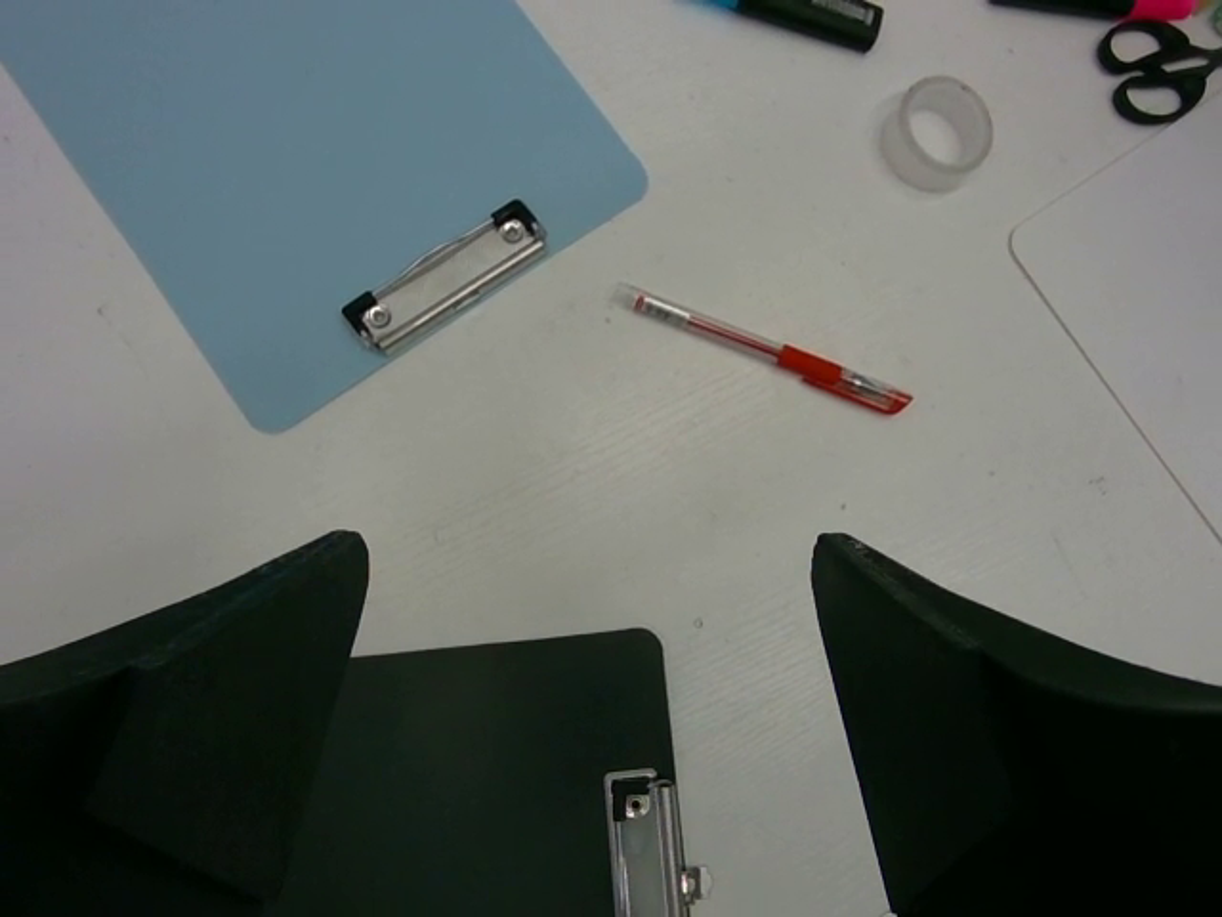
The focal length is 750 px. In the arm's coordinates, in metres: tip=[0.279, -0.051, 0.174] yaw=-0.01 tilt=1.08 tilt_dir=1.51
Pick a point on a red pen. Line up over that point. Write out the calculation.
Red pen: at (816, 371)
Spot straight below the gripper: (568, 583)
Offset right in the picture: about 0.114 m
Offset up in the picture: about 0.097 m
Picture right, in the arm's axes = (cos(yaw), sin(yaw)) = (cos(-0.01), sin(-0.01)) = (1.000, -0.010)
Picture up, in the arm's axes = (-sin(yaw), cos(yaw)) = (0.010, 1.000)
Move = offset right * picture right + offset up * picture up = 0.114 * (1.000, -0.010) + 0.097 * (0.010, 1.000) = (0.115, 0.096) m
Target = tip + move = (0.279, -0.051) + (0.115, 0.096) = (0.394, 0.045) m
Distance to move = sqrt(0.115^2 + 0.096^2) = 0.150 m
Lined up before the move (within 0.02 m)? 0.150 >= 0.02, so no
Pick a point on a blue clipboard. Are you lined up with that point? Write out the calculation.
Blue clipboard: at (277, 151)
Spot straight below the gripper: (568, 583)
Offset right in the picture: about -0.138 m
Offset up in the picture: about 0.199 m
Picture right, in the arm's axes = (cos(yaw), sin(yaw)) = (cos(-0.01), sin(-0.01)) = (1.000, -0.010)
Picture up, in the arm's axes = (-sin(yaw), cos(yaw)) = (0.010, 1.000)
Move = offset right * picture right + offset up * picture up = -0.138 * (1.000, -0.010) + 0.199 * (0.010, 1.000) = (-0.136, 0.200) m
Target = tip + move = (0.279, -0.051) + (-0.136, 0.200) = (0.143, 0.149) m
Distance to move = sqrt((-0.136)^2 + 0.200^2) = 0.242 m
Lined up (within 0.02 m)? 0.242 >= 0.02, so no
